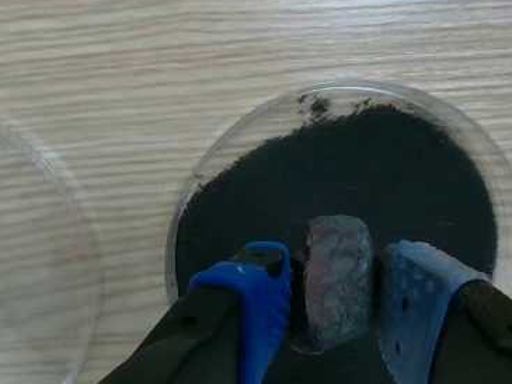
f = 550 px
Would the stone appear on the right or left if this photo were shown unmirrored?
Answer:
right
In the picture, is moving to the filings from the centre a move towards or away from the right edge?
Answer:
towards
